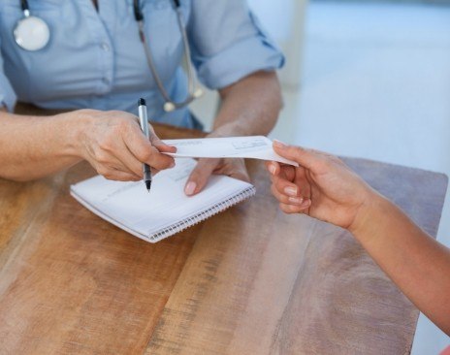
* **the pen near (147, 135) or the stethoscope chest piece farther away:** the stethoscope chest piece
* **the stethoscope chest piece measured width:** 0.05 metres
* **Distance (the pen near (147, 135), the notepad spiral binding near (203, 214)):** 0.13 metres
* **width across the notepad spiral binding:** 0.01 metres
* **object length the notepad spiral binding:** 0.14 metres
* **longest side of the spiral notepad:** 0.23 metres
